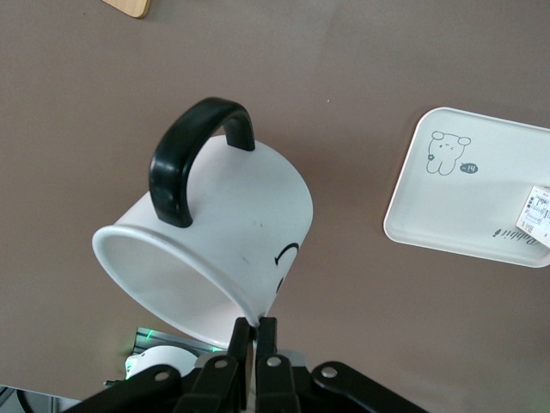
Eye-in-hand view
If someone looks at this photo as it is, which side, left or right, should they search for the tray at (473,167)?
right
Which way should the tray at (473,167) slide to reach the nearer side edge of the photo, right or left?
right
